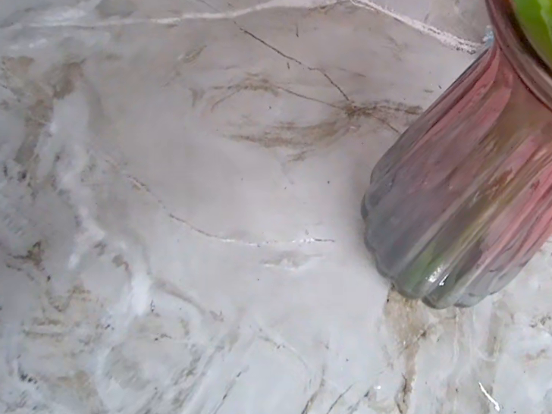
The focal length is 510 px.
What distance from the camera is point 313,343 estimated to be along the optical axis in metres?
0.307

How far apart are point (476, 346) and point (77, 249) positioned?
0.241 m

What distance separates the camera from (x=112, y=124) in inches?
13.73

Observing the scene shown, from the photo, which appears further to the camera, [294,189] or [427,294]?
[294,189]

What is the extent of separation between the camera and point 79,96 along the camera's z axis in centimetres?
35.4

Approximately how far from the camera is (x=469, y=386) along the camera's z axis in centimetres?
29.9

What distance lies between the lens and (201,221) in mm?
329

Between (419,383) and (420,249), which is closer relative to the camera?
(420,249)

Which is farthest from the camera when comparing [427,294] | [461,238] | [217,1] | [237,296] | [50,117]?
[217,1]

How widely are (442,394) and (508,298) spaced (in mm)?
72

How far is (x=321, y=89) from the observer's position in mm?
361

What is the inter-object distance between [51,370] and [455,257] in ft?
0.708

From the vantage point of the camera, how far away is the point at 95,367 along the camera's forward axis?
30.4 cm

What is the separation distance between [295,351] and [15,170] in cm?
19.3

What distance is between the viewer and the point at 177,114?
13.84 inches

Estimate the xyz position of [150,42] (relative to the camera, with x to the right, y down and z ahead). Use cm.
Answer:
(-8.3, -10.8, 36.9)

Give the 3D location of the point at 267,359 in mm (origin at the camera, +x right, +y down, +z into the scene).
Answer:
(-1, 79, 304)

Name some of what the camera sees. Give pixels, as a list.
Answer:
- pink ribbed glass vase (490,181)
